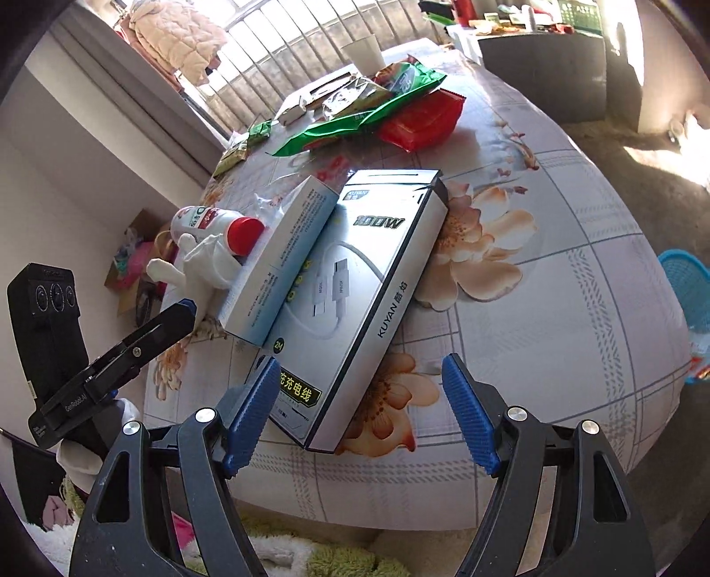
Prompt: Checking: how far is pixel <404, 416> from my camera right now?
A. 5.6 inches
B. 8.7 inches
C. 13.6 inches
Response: A

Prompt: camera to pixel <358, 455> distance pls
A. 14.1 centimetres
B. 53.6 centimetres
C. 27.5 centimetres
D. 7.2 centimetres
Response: A

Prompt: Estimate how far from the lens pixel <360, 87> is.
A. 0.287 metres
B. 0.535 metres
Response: A

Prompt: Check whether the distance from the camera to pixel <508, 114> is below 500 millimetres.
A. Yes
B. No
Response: A

